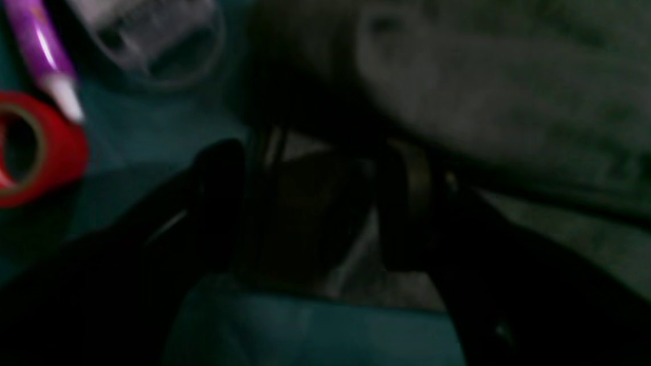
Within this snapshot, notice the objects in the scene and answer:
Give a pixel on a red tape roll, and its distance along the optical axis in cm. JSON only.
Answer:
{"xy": [19, 147], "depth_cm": 13.1}

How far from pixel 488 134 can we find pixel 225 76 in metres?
0.111

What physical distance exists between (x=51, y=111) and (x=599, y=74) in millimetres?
227

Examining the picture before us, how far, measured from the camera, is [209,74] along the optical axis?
13.3 cm

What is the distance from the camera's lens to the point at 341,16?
0.353 ft

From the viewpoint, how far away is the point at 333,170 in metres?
0.122

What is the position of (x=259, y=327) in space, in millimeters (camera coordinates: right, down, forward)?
(-28, 61, 129)

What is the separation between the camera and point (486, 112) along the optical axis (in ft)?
0.409

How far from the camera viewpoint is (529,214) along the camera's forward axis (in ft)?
0.406

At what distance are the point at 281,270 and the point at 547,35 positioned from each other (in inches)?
5.84

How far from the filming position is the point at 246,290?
0.424ft

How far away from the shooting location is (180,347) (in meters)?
0.130

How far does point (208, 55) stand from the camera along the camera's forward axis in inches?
5.23

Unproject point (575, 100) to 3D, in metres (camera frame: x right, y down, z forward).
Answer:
(0.103, -0.034, 0.129)

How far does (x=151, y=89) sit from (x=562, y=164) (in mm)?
173
